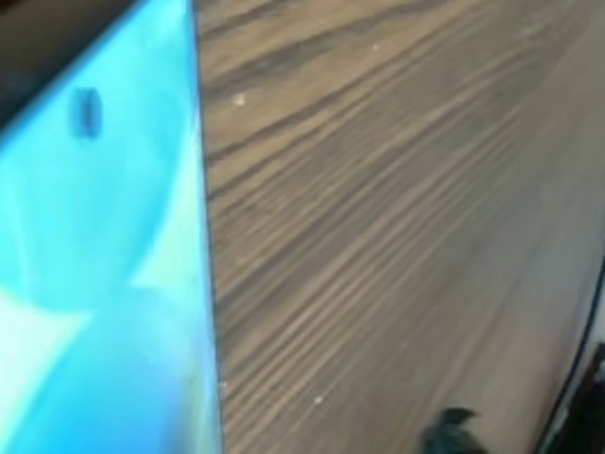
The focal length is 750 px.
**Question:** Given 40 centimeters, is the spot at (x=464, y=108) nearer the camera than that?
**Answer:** Yes.

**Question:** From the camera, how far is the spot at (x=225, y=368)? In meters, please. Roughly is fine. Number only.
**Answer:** 0.12

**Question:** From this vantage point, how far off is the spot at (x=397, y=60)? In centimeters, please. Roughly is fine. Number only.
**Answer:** 15

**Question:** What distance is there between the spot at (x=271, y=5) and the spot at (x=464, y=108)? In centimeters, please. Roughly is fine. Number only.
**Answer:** 9

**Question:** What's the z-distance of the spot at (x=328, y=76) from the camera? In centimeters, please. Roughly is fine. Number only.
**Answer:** 12

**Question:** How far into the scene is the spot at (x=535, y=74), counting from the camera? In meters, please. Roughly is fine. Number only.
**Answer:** 0.23

